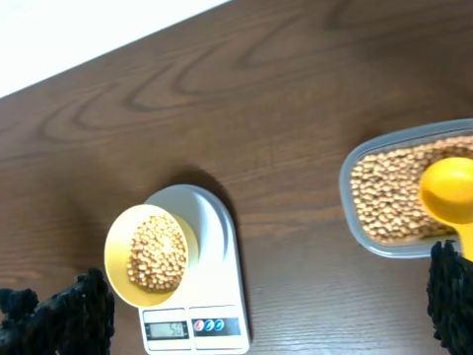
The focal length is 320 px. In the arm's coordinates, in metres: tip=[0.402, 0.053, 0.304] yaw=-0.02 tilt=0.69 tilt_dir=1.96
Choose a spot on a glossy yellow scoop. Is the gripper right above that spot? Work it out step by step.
Glossy yellow scoop: pixel (459, 185)
Spot straight below the gripper: (338, 253)
Gap right in the image ≈ 0.121 m
Gap up in the image ≈ 0.067 m
Image right, in the arm's axes = (cos(yaw), sin(yaw)) = (cos(-0.02), sin(-0.02)) = (1.000, -0.020)
Image up, in the arm's axes = (-sin(yaw), cos(yaw)) = (0.020, 1.000)
Move = gap right · image right + gap up · image up = 0.121 · (1.000, -0.020) + 0.067 · (0.020, 1.000) = (0.122, 0.065) m
Target = tip + move = (0.402, 0.053) + (0.122, 0.065) = (0.524, 0.118) m
Length of the move = √(0.122² + 0.065²) = 0.138 m
Lined up (within 0.02 m)? 0.138 ≥ 0.02, so no
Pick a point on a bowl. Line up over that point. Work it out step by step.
Bowl: pixel (137, 297)
Spot straight below the gripper: (338, 253)
Gap right in the image ≈ -0.233 m
Gap up in the image ≈ -0.055 m
Image right, in the arm's axes = (cos(yaw), sin(yaw)) = (cos(-0.02), sin(-0.02)) = (1.000, -0.020)
Image up, in the arm's axes = (-sin(yaw), cos(yaw)) = (0.020, 1.000)
Move = gap right · image right + gap up · image up = -0.233 · (1.000, -0.020) + (-0.055) · (0.020, 1.000) = (-0.234, -0.050) m
Target = tip + move = (0.402, 0.053) + (-0.234, -0.050) = (0.168, 0.003) m
Length of the move = √((-0.234)² + (-0.050)²) = 0.239 m
Lined up to begin with (within 0.02 m)? 0.239 ≥ 0.02, so no
